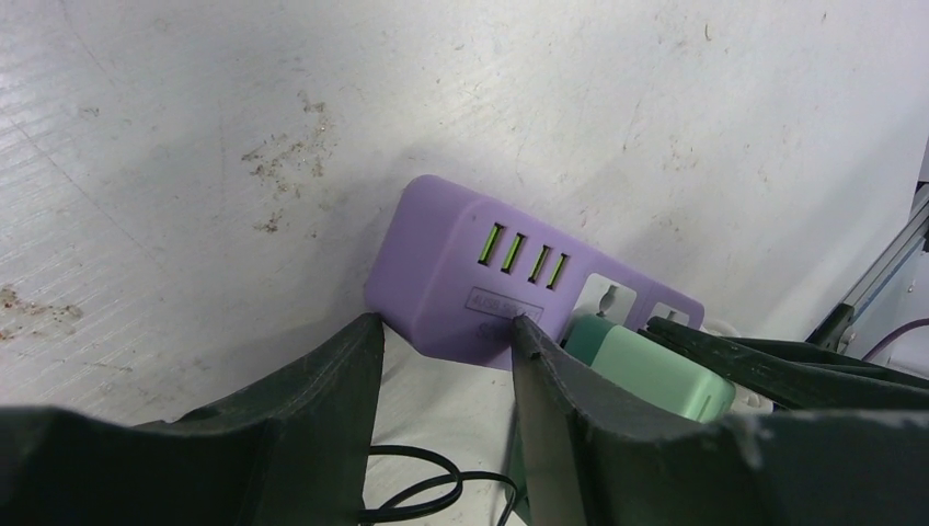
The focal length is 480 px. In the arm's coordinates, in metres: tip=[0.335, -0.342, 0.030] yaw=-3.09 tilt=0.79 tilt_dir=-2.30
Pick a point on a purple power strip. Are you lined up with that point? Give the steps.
Purple power strip: pixel (449, 289)
Where the gripper would land, going straight down: (445, 322)
Offset right in the picture ~ -0.004 m
Offset up in the picture ~ 0.015 m
Picture right, in the arm's axes = (cos(yaw), sin(yaw)) = (cos(-3.09), sin(-3.09)) = (-0.999, -0.052)
Picture up, in the arm's axes = (-sin(yaw), cos(yaw)) = (0.052, -0.999)
Move = offset right * picture right + offset up * picture up = -0.004 * (-0.999, -0.052) + 0.015 * (0.052, -0.999) = (0.005, -0.015) m
Target = tip + move = (0.335, -0.342) + (0.005, -0.015) = (0.340, -0.357) m
Distance to move = sqrt(0.005**2 + (-0.015)**2) = 0.016 m
Lined up (within 0.02 m)? 0.016 < 0.02, so yes
